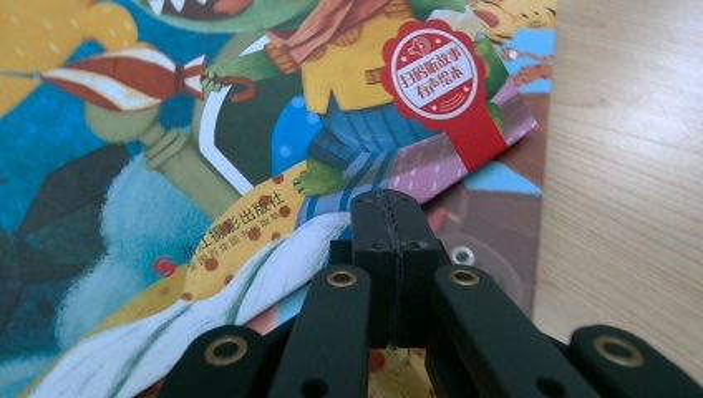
(1) Along the viewing direction, how far away is the crocodile cover @ (249,125)? (Unit: centimeters) Return JSON.
Solution: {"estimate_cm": 10.0}
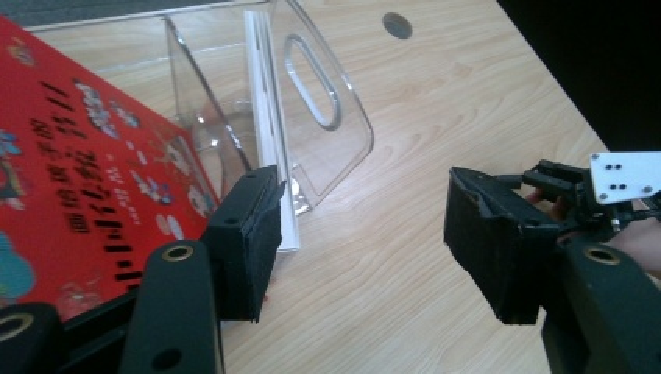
(2) Along the viewing direction, how far away is the surface at (262,328)? (Unit: centimeters) Return JSON.
Solution: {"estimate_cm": 29.1}
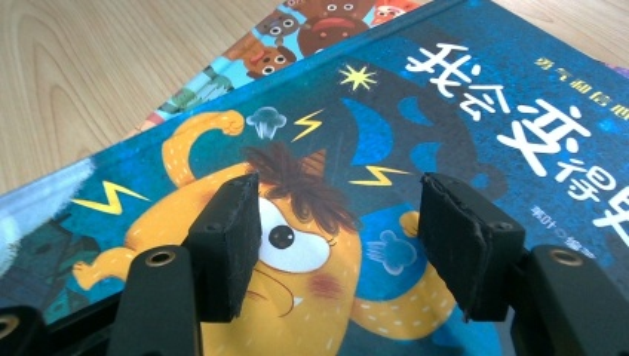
(3) Along the viewing direction, how far away is the surface at (607,266)? (Unit: centimeters) Return JSON.
Solution: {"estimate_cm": 10.2}
